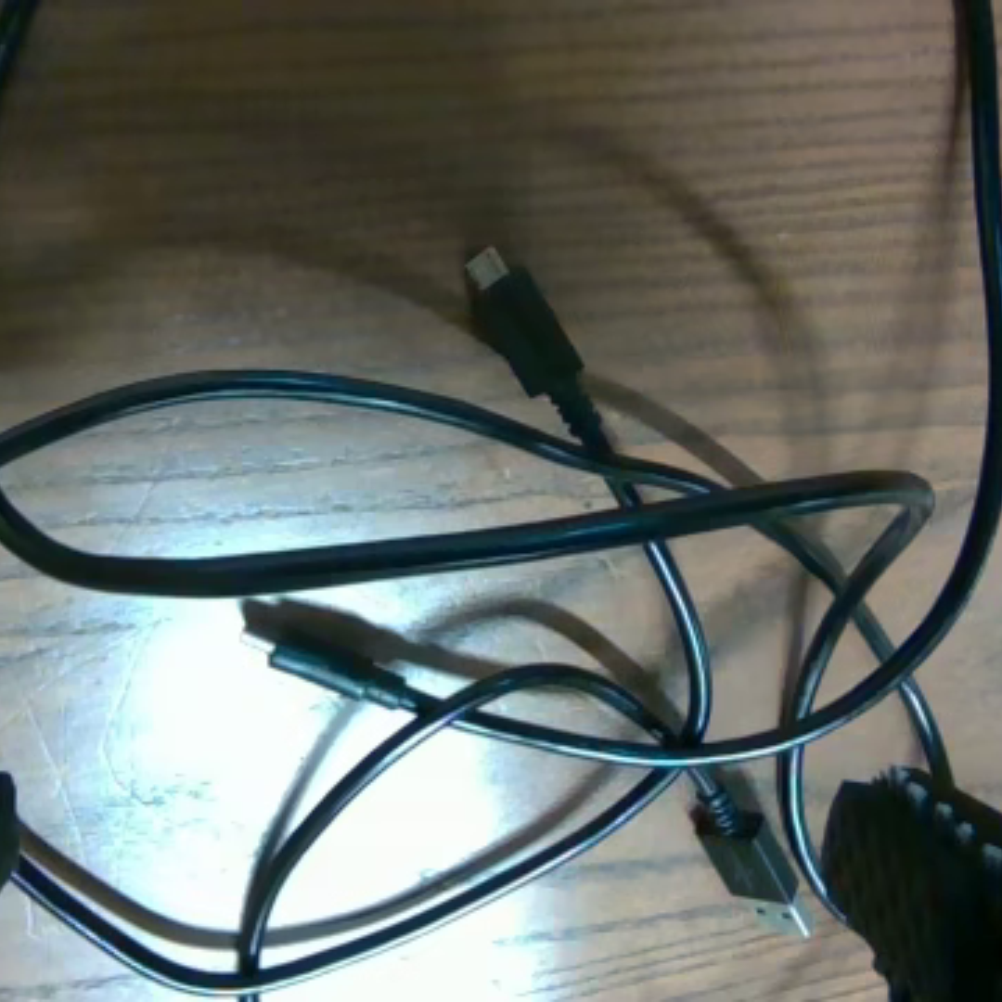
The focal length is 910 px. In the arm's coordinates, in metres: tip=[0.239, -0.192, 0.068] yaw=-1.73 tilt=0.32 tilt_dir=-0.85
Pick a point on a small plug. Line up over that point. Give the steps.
Small plug: pixel (733, 830)
Where the gripper would land: (336, 595)
Gap right in the picture ≈ 0.084 m
Gap up in the picture ≈ -0.056 m
Picture right, in the arm's axes = (cos(yaw), sin(yaw)) = (cos(-1.73), sin(-1.73)) = (-0.159, -0.987)
Picture up, in the arm's axes = (-sin(yaw), cos(yaw)) = (0.987, -0.159)
Move = gap right × picture right + gap up × picture up = 0.084 × (-0.159, -0.987) + (-0.056) × (0.987, -0.159) = (-0.069, -0.074) m
Goal = tip + move = (0.239, -0.192) + (-0.069, -0.074) = (0.170, -0.266) m
Distance to move = √((-0.069)² + (-0.074)²) = 0.101 m
Already lined up (within 0.02 m)? 0.101 ≥ 0.02, so no
